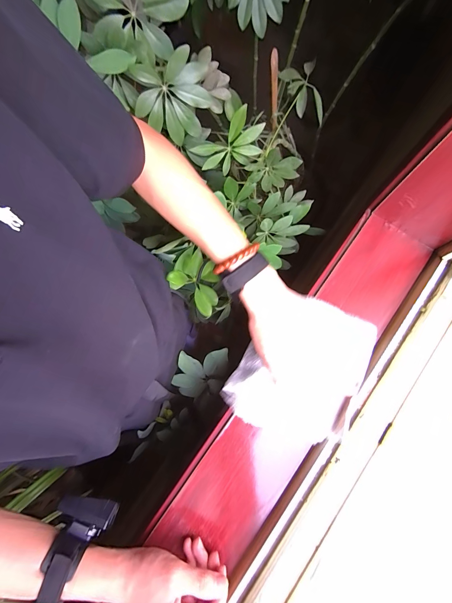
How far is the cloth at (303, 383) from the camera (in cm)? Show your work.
Edge pixels: (314, 298), (273, 429)
True span ≈ 20.0 cm
Span in pixels = sqrt((314 - 273)^2 + (429 - 298)^2) = 137 px
Focal length ≈ 270 px
Depth = focal length * true span / span in pixels = 270 * 20.0 / 137 = 39.4 cm
